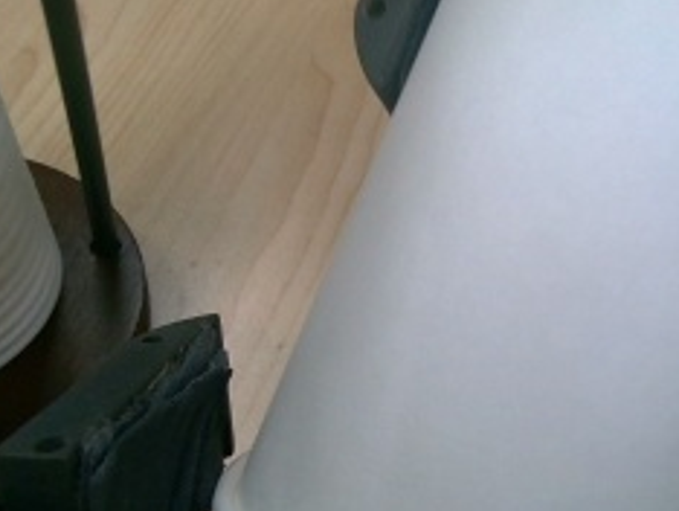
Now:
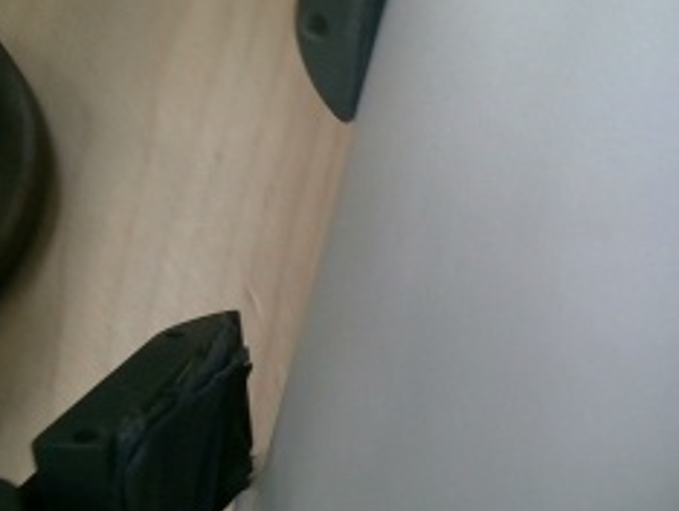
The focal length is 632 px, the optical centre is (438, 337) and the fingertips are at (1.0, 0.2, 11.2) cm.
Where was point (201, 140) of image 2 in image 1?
[270, 330]
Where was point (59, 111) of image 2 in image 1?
[162, 294]
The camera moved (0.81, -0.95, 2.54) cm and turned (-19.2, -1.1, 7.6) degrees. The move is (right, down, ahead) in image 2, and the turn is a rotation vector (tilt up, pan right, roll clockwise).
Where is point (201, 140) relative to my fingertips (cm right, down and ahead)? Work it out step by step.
Match in image 1: (270, 330)
Lens distortion: small
With the camera's turn undone = (270, 330) rotated by (19.2, 1.1, -7.6) degrees = (260, 134)
Disparity in x = 260 - 201 = 59 px
Pixels from centre = 260 - 438 = -178 px
Depth = (focal length * move right - pixels from centre * move ahead) / disparity = (632 * 0.81 - (-178) * 2.54) / 59 = (511.92 - (-452.12)) / 59 = 964.04 / 59 = 16.3 cm
Right of the camera = (x - centre x) * depth / focal length = (201 - 438) * 16.3 / 632 = -6.1 cm
Down from the camera = (y - centre y) * depth / focal length = (140 - 337) * 16.3 / 632 = -5.1 cm
Offset = (right, down, depth) - fingertips = (-6.1, -5.1, 16.3) - (1.0, 0.2, 11.2) = (-7.1, -5.3, 5.1) cm
Is that point where the fingertips would close? no
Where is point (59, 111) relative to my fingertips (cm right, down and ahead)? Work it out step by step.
Match in image 1: (162, 294)
Lens distortion: small
With the camera's turn undone = (162, 294) rotated by (19.2, 1.1, -7.6) degrees = (139, 110)
Disparity in x = 139 - 59 = 80 px
Pixels from centre = 139 - 438 = -299 px
Depth = (focal length * move right - pixels from centre * move ahead) / disparity = (632 * 0.81 - (-299) * 2.54) / 80 = (511.92 - (-759.46)) / 80 = 1271.38 / 80 = 15.9 cm
Right of the camera = (x - centre x) * depth / focal length = (59 - 438) * 15.9 / 632 = -9.5 cm
Down from the camera = (y - centre y) * depth / focal length = (111 - 337) * 15.9 / 632 = -5.7 cm
Offset = (right, down, depth) - fingertips = (-9.5, -5.7, 15.9) - (1.0, 0.2, 11.2) = (-10.5, -5.9, 4.7) cm
Is that point where the fingertips would close? no
